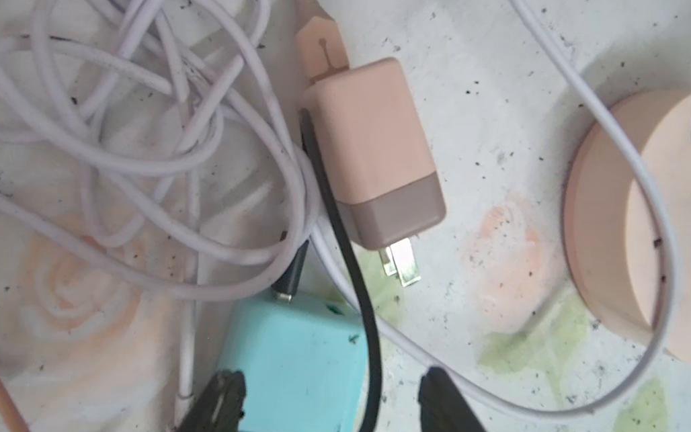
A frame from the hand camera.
Input: the spot at (x=684, y=117) vs the light teal adapter at pixel (x=296, y=374), which is further away
1. the light teal adapter at pixel (x=296, y=374)
2. the spot at (x=684, y=117)
Output: 2.
Input: From the camera's point of view, how much farther is the spot at (x=471, y=97) than the spot at (x=169, y=193) (centimetres)?
Output: 2.8 cm.
Input: What depth does the camera see the spot at (x=72, y=26) at?
1. 12.8 cm
2. 47.2 cm
3. 24.6 cm
4. 90.3 cm
Output: 1.
Input: What depth does the camera see the spot at (x=255, y=375) at?
1. 13.0 cm
2. 6.4 cm
Output: 1.
Input: Range to the spot at (x=670, y=219)?
1. 28.5 cm
2. 5.8 cm
3. 9.9 cm
4. 16.8 cm
Output: 4.
